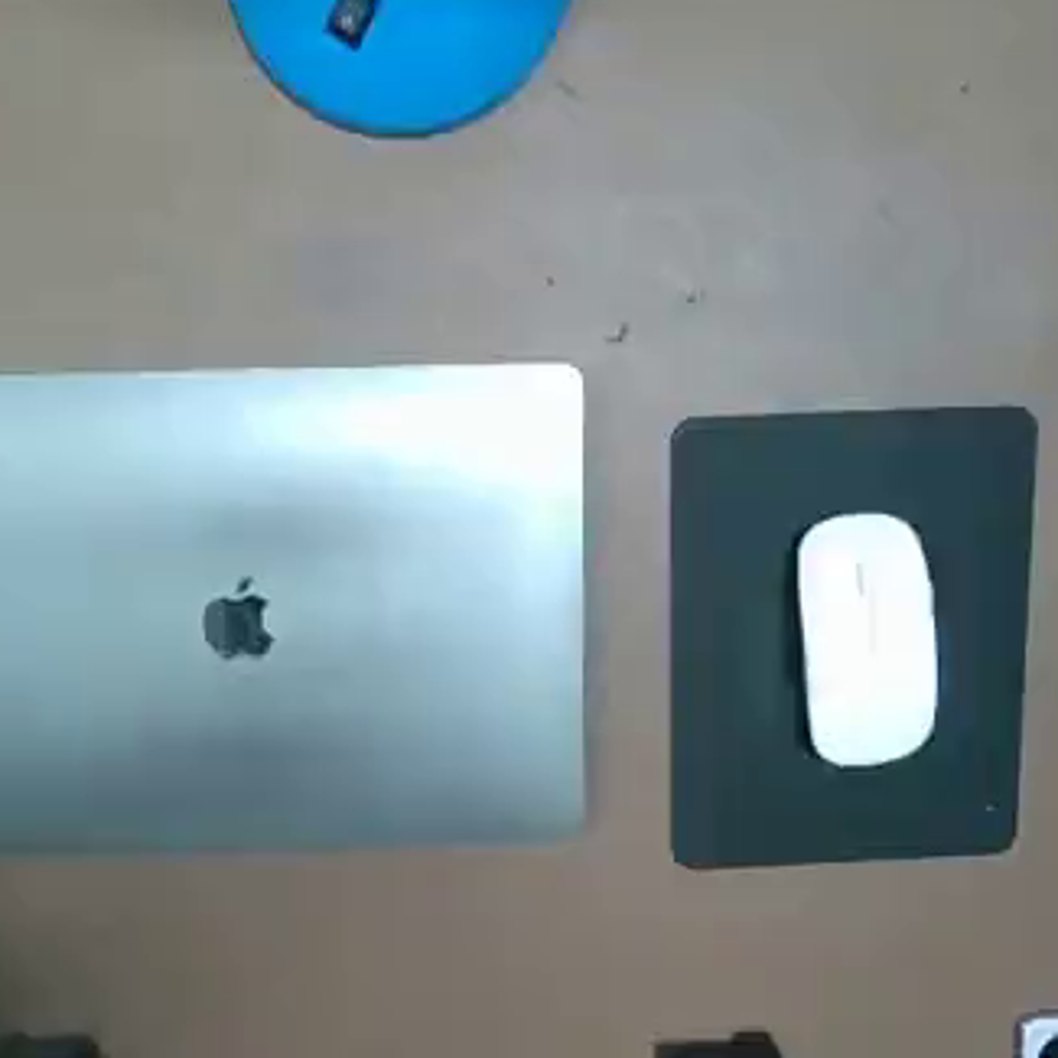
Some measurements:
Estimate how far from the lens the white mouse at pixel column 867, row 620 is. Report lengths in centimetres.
54.3 centimetres
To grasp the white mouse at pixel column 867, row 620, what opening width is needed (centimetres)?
5.6 centimetres
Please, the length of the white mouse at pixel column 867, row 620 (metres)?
0.112 metres
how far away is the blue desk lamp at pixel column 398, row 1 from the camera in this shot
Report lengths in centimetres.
49.9 centimetres
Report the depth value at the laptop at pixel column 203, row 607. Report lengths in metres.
0.553 metres
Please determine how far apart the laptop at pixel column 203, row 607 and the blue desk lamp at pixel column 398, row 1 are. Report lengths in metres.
0.261 metres
